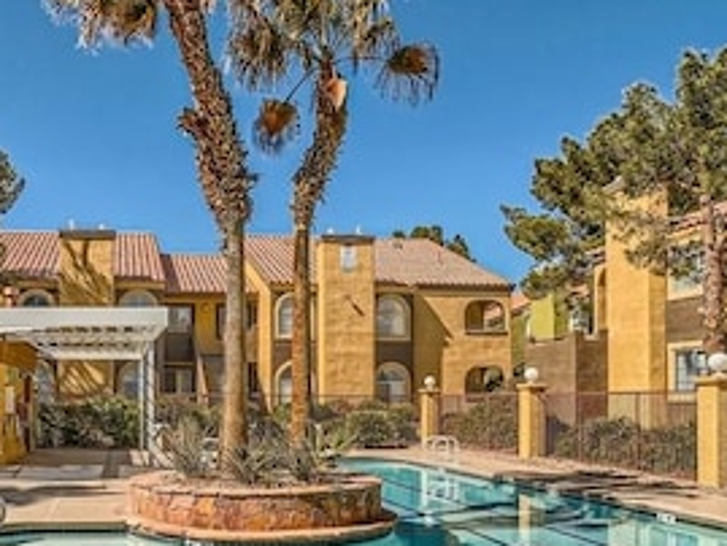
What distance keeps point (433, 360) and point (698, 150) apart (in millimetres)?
18409

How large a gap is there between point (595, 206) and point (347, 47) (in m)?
10.2

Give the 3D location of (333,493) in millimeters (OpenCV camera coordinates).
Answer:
(-424, 3037, 11446)

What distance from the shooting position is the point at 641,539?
510 inches

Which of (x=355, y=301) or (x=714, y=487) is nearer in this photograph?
(x=714, y=487)

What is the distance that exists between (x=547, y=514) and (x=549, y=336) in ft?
67.3

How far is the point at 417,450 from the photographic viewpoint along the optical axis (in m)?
29.0

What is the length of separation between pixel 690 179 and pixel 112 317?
1526 centimetres

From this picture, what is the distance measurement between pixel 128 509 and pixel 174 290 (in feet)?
79.6

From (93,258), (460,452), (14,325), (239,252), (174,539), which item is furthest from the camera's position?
(93,258)

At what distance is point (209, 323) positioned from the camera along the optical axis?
36789 mm

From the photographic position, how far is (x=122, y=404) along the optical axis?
27826mm

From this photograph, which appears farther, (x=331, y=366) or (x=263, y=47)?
(x=331, y=366)

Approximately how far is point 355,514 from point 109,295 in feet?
77.0

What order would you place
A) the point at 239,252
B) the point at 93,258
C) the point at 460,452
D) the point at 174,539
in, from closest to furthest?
the point at 174,539 → the point at 239,252 → the point at 460,452 → the point at 93,258

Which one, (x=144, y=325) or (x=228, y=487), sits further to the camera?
(x=144, y=325)

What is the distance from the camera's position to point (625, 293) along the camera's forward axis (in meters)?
28.4

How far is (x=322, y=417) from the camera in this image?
3199 centimetres

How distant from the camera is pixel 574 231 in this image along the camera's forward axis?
34070mm

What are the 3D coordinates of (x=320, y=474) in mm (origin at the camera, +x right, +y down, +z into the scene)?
(-653, 2973, 12250)

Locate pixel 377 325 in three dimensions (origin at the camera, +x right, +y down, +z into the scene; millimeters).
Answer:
(414, 2407, 37937)

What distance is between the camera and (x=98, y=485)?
15.7m

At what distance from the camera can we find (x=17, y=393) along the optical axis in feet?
72.0
